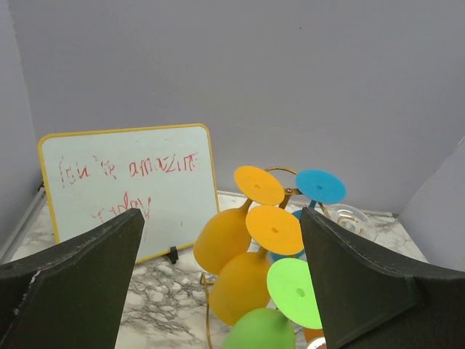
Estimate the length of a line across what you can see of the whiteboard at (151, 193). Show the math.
Physical size ≈ 34.5 cm
Edge pixels: (48, 201), (215, 189)
Size in pixels = √((215 − 48)² + (201 − 189)²) = 167 px
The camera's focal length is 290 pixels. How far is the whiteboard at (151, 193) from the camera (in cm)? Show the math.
Depth = focal length × physical size ÷ size in pixels = 290 × 34.5 ÷ 167 = 59.9 cm
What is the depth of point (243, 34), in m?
0.605
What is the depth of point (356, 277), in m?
0.083
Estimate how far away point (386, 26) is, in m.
0.620
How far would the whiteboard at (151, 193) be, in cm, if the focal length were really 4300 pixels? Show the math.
Depth = focal length × physical size ÷ size in pixels = 4300 × 34.5 ÷ 167 = 888.3 cm
